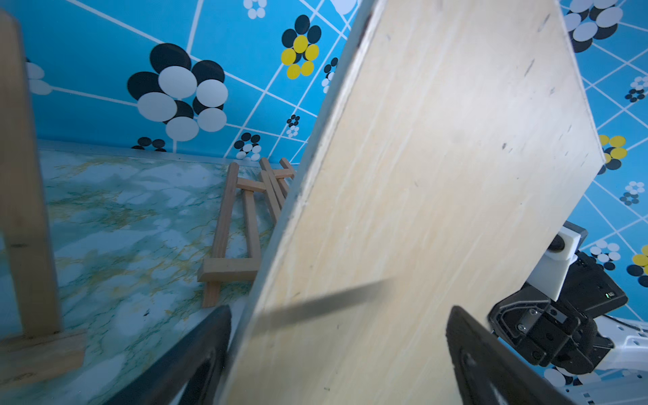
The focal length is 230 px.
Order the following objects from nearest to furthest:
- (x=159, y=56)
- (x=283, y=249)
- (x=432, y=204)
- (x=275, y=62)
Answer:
1. (x=283, y=249)
2. (x=432, y=204)
3. (x=159, y=56)
4. (x=275, y=62)

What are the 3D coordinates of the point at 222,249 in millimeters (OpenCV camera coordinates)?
(-190, 95, 385)

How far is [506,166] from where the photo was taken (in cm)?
13.2

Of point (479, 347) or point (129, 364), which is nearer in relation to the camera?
point (479, 347)

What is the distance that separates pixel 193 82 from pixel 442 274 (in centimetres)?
47.7

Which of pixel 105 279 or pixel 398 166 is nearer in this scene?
pixel 398 166

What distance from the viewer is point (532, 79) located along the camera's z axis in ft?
0.360

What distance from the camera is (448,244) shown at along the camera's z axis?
13.1 cm

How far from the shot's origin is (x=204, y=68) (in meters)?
0.400

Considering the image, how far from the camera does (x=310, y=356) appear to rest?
0.329 ft

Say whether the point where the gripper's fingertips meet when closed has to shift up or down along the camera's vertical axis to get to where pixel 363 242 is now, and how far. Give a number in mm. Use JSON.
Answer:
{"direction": "up", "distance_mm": 31}

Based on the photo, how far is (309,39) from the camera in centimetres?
47.0

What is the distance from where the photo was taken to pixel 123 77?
348 millimetres

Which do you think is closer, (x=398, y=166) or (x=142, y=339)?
(x=398, y=166)

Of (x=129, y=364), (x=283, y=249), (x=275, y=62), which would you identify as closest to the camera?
(x=283, y=249)

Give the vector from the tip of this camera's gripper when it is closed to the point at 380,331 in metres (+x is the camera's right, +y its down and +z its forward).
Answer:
(0.026, 0.023, 0.031)

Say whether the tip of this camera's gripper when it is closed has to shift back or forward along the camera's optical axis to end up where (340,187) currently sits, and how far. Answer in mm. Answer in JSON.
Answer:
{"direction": "back", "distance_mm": 20}

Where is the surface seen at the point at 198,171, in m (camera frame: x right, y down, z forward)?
(-0.280, -0.036, 0.467)

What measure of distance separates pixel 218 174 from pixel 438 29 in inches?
20.11

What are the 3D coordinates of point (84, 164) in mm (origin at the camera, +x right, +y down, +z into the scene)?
(-374, -36, 338)

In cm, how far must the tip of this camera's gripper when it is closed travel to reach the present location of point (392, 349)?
7.3

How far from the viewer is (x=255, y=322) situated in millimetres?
78

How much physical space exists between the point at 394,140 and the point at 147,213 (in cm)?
41.5

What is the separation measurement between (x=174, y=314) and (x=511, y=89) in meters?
0.396

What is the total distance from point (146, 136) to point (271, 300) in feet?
1.646

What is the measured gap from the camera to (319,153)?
0.069m
